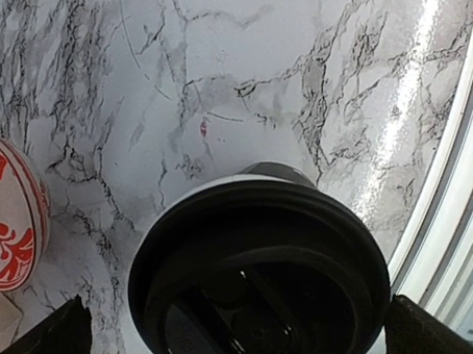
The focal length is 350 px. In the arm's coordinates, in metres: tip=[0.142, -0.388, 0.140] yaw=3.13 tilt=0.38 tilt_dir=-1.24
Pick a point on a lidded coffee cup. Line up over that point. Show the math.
Lidded coffee cup: at (259, 289)
Where the gripper would land: (238, 317)
Gap right in the image ≈ 0.006 m
Gap up in the image ≈ 0.011 m
Image right, in the arm's axes = (cos(yaw), sin(yaw)) = (cos(3.13), sin(3.13)) = (-1.000, 0.012)
Image up, in the arm's axes = (-sin(yaw), cos(yaw)) = (-0.012, -1.000)
Move = gap right × image right + gap up × image up = 0.006 × (-1.000, 0.012) + 0.011 × (-0.012, -1.000) = (-0.006, -0.011) m
Target = tip + move = (0.142, -0.388) + (-0.006, -0.011) = (0.136, -0.399) m
Length of the move = √((-0.006)² + (-0.011)²) = 0.013 m
Lined up already (within 0.02 m)? 0.013 < 0.02, so yes
